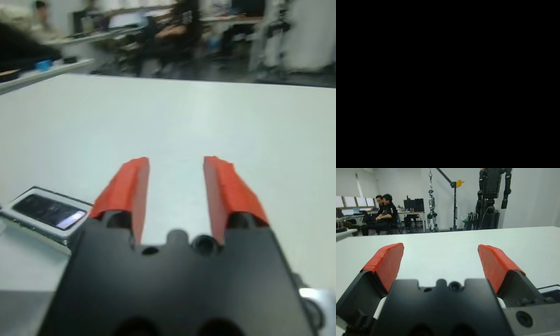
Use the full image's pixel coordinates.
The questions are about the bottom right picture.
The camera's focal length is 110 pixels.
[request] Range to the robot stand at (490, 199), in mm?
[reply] 1268 mm
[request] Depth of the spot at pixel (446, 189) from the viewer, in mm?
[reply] 2496 mm
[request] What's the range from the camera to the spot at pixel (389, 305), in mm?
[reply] 48 mm
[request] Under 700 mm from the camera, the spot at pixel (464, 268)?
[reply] yes
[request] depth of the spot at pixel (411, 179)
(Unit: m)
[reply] 3.432 m
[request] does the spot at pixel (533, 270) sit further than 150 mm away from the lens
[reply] yes
